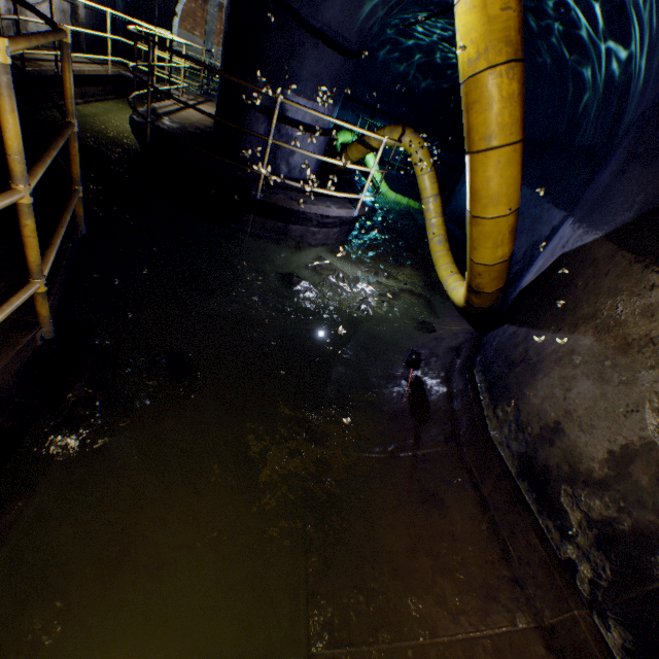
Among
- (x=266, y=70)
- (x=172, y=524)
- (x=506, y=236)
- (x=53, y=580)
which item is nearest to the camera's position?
(x=53, y=580)

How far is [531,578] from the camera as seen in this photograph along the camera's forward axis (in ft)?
6.89

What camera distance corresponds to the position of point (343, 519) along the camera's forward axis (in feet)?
7.83

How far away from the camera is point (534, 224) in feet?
20.8

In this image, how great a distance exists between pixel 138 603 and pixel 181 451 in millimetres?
921

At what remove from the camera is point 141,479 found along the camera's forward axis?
7.45 ft

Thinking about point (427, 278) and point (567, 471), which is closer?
point (567, 471)

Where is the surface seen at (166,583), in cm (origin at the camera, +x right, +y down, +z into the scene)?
(-94, 146, 189)

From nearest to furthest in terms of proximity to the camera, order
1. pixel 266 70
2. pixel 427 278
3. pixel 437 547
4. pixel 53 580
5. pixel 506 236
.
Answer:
pixel 53 580
pixel 437 547
pixel 506 236
pixel 266 70
pixel 427 278

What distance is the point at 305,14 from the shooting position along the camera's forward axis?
475 cm

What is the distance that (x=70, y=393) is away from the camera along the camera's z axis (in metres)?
2.22

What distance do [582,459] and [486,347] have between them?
157cm

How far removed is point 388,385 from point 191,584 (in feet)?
7.97

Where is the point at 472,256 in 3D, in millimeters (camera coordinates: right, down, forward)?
(1402, -713, 3238)

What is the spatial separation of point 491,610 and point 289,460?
1.64 metres

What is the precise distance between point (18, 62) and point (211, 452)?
8371 millimetres

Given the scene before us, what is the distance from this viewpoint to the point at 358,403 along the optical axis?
3357 mm

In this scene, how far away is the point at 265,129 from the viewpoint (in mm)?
5660

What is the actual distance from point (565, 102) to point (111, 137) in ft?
31.7

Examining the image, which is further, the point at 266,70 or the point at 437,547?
the point at 266,70

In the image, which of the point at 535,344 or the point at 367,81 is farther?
the point at 367,81

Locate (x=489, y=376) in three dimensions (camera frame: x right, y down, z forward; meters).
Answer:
(1.54, 0.45, 3.18)

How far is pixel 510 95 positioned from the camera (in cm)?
235
